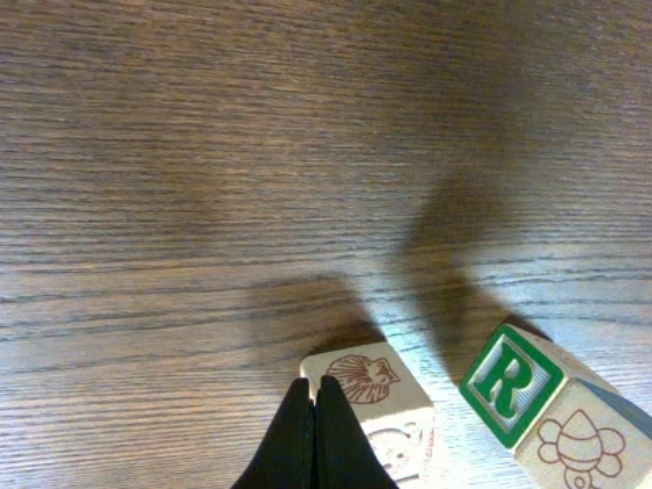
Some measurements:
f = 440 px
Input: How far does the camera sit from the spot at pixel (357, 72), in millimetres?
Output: Maybe 109 mm.
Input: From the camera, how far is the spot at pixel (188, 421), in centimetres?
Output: Around 13.3 cm.
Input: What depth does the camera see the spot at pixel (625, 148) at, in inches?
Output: Looks like 5.5 in.
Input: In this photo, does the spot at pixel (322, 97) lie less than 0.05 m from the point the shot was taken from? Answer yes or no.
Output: no
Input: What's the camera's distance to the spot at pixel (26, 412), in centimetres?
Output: Close to 11.8 cm.
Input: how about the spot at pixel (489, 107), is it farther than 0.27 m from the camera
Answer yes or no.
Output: no
